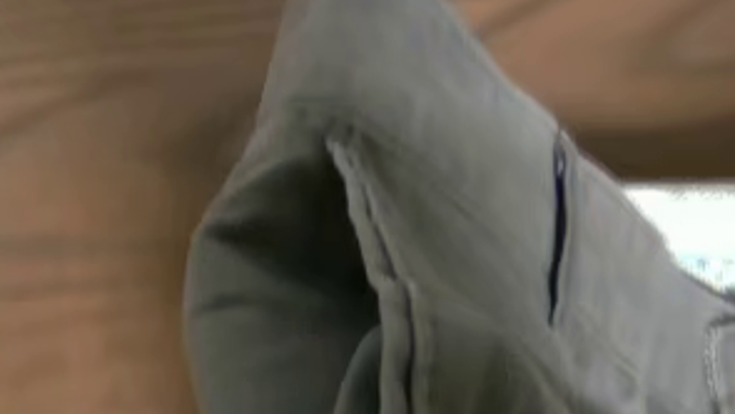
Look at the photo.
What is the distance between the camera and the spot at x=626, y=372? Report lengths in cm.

22.3

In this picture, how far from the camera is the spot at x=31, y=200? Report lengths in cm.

30.9

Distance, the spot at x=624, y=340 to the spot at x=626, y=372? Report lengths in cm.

0.9

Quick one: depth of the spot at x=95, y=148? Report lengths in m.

0.320

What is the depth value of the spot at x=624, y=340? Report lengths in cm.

22.6

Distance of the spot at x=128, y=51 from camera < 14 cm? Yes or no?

no

